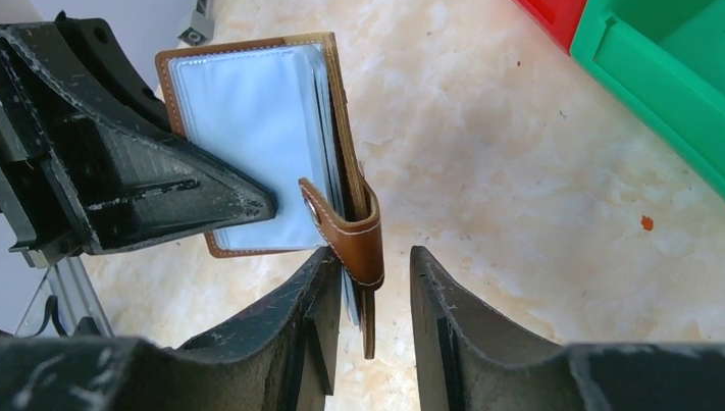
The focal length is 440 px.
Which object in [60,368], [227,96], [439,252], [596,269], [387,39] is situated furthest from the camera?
[387,39]

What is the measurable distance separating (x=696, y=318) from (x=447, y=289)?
141 mm

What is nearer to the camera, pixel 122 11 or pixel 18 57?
pixel 18 57

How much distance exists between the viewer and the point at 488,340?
7.3cm

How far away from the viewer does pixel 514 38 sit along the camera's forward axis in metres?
0.270

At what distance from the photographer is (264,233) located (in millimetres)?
180

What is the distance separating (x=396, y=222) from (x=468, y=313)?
20.3 centimetres

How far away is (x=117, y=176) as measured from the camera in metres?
0.197

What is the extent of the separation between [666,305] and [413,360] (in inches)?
5.20

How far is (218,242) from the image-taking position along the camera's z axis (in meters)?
0.190

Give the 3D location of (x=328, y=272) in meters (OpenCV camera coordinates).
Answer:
(-0.009, 0.018, 0.119)

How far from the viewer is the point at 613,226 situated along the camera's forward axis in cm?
20.4

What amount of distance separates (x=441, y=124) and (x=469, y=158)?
0.116 ft

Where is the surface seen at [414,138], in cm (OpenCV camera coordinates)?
(3.6, -4.6, 30.0)

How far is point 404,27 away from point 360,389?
0.862ft

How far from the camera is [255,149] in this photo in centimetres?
16.2

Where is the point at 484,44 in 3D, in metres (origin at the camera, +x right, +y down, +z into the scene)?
(0.081, -0.106, 0.284)

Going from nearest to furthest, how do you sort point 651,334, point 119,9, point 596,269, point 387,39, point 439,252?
point 651,334 → point 596,269 → point 439,252 → point 387,39 → point 119,9

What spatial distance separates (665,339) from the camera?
0.179 metres

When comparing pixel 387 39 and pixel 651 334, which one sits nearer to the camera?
pixel 651 334

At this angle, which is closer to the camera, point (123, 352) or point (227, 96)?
point (123, 352)

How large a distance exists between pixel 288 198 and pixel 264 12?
40.3 cm

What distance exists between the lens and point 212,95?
15.7 centimetres
